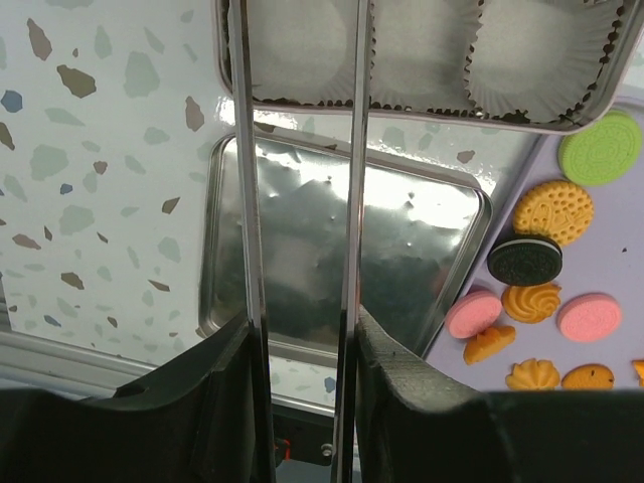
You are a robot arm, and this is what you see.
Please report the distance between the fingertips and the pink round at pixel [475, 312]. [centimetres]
approx 18.4 centimetres
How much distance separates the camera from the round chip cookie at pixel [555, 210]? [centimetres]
It's roughly 25.0 centimetres from the lens.
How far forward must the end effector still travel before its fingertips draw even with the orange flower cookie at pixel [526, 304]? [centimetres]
Something like 7.6 centimetres.
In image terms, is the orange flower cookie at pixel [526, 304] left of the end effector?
no
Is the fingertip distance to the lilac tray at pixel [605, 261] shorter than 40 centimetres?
yes
